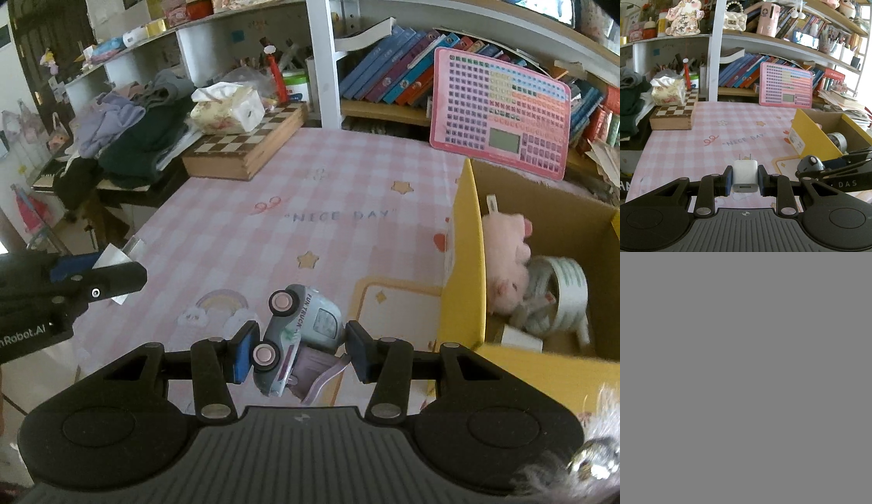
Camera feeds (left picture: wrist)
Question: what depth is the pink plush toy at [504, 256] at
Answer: 23.5 cm

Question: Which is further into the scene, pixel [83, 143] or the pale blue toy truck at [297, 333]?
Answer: Pixel [83, 143]

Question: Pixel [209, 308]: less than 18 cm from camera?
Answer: No

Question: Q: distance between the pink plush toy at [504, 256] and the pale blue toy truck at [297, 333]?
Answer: 24.2 cm

